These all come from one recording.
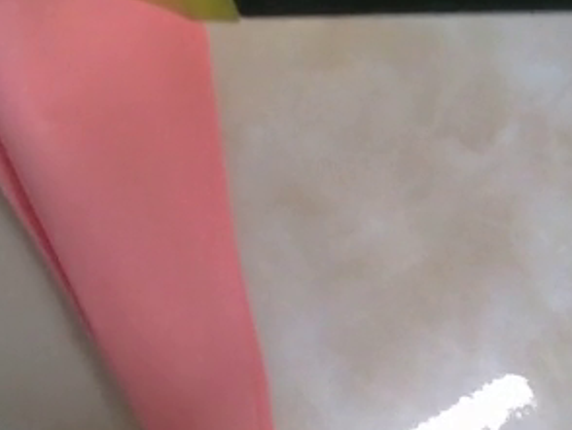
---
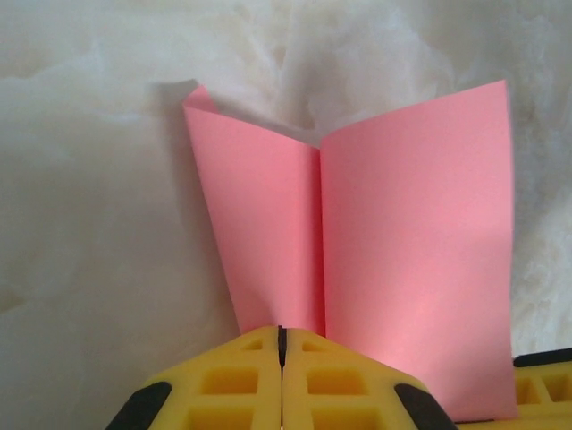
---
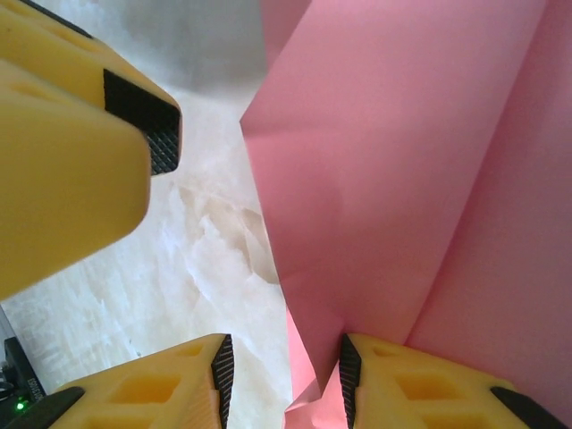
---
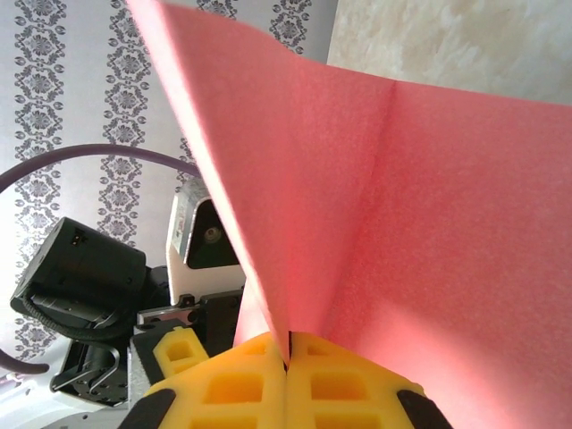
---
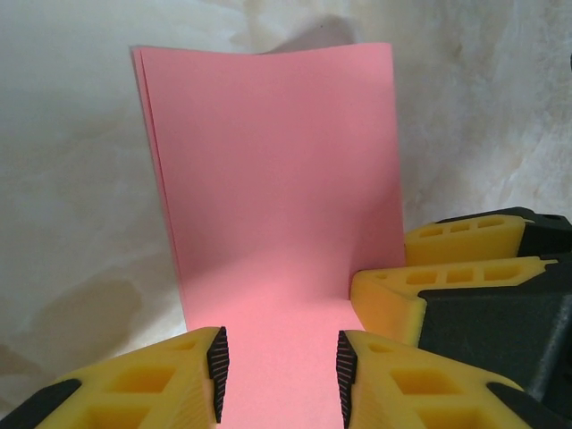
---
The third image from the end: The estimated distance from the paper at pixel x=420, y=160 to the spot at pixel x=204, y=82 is 0.079 meters.
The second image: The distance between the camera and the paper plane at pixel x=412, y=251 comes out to 0.090 meters.
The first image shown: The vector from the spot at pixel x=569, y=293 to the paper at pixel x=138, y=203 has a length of 0.070 meters.
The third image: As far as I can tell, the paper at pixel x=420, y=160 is 0.074 meters from the camera.
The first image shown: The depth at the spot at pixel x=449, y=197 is 0.113 meters.
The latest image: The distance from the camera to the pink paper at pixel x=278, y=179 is 0.125 meters.
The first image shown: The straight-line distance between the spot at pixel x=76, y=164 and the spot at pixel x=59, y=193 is 0.004 meters.
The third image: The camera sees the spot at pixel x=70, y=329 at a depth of 0.258 meters.
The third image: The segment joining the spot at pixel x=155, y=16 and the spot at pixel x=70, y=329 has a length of 0.230 meters.
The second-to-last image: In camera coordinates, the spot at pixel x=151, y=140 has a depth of 0.646 meters.
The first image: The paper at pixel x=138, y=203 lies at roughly 0.088 meters from the camera.
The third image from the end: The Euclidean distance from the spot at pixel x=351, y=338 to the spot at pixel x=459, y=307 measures 0.026 meters.
